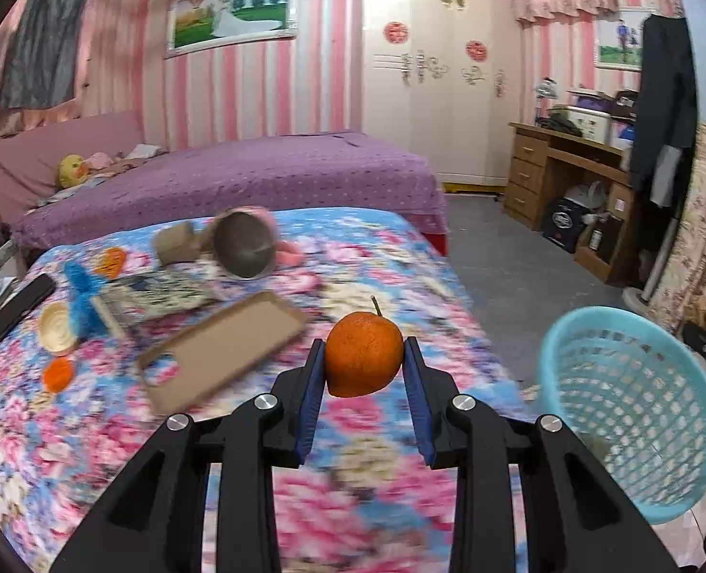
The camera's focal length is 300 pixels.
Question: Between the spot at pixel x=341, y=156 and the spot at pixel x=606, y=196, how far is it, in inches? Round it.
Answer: 63

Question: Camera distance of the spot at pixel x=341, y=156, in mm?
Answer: 1039

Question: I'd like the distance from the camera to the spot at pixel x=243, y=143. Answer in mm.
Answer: 1884

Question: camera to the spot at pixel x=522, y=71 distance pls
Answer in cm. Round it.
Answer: 192

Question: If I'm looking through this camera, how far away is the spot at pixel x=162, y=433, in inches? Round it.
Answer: 2

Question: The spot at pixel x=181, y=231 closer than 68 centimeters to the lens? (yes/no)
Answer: Yes.

